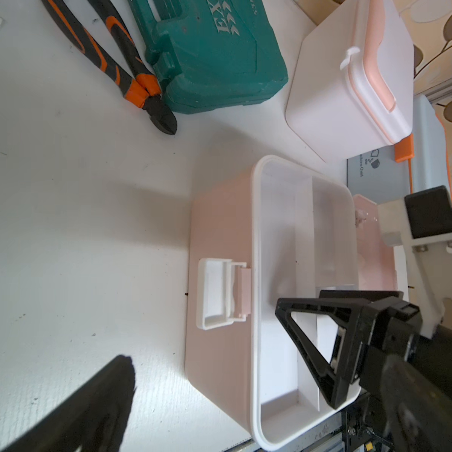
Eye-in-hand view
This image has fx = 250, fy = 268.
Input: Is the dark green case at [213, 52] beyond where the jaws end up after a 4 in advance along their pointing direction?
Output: yep
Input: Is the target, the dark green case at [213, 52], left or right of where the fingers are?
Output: Left, that's it.
